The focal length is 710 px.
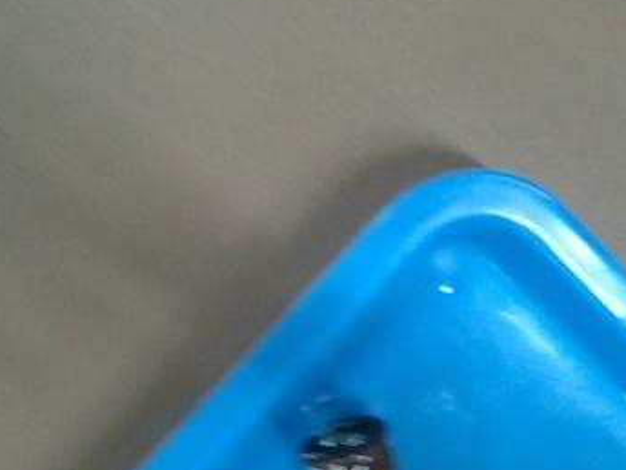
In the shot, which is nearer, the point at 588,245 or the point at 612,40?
the point at 588,245

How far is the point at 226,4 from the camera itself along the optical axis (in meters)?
0.221

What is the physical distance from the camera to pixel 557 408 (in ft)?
0.771

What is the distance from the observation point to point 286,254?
230 millimetres

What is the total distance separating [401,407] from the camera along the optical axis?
0.234 metres

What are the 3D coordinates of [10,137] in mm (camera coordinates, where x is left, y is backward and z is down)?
(93, -225, -30)

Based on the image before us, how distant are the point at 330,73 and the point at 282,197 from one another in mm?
41

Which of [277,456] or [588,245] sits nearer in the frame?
[588,245]

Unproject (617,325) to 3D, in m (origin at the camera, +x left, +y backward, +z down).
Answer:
(-0.090, -0.203, 0.026)

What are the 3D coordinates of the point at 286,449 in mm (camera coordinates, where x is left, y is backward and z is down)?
(9, -236, 73)

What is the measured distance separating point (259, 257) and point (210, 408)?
2.06 inches

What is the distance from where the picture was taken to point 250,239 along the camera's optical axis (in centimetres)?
22.9

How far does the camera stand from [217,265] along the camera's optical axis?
0.755ft

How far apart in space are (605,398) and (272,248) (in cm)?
12.5

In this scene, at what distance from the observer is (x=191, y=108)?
224mm

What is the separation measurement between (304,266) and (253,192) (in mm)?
29

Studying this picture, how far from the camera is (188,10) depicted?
22.1 cm

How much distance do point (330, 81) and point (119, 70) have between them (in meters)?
0.064

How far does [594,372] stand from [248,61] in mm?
153

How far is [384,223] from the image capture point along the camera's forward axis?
7.73 inches
